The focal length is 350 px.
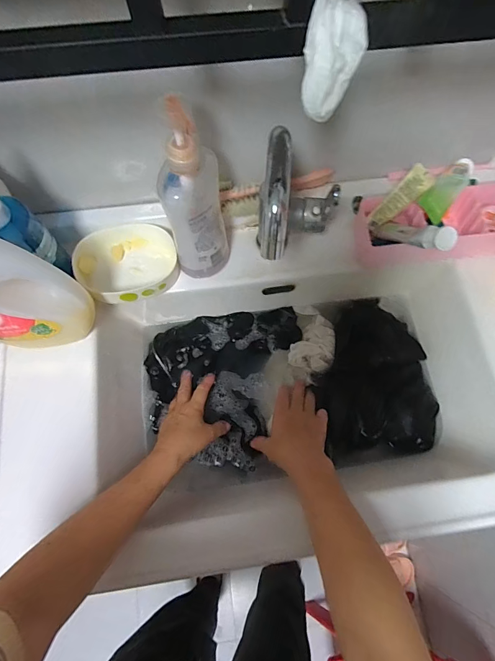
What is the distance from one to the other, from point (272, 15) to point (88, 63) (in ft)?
0.42

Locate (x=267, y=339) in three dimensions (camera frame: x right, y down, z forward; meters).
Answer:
(0.035, 0.019, 0.584)

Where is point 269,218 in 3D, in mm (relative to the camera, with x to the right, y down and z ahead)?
(22, -104, 342)

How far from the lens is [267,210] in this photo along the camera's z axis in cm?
34.0

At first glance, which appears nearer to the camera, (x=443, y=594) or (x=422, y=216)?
(x=422, y=216)

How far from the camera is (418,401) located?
50.7cm

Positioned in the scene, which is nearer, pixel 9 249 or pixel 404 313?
pixel 9 249

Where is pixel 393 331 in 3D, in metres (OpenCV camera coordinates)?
(0.238, 0.005, 0.554)

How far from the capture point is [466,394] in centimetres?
49.3

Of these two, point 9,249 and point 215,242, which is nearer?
point 9,249

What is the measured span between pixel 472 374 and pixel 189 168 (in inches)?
18.32

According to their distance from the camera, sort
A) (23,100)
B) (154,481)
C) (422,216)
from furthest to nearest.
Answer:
(422,216), (23,100), (154,481)

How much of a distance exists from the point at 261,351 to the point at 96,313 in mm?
253

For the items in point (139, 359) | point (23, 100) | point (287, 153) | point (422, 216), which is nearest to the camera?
point (287, 153)

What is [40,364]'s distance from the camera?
487 mm

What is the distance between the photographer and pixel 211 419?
0.53m

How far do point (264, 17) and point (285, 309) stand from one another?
15.56 inches

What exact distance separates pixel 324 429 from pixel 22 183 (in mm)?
509

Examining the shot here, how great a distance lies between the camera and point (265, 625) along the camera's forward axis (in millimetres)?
591

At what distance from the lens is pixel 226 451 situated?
515mm

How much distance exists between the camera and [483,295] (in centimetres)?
49.4

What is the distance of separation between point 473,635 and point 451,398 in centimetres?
80.4

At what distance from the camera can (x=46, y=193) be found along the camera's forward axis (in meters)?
0.51
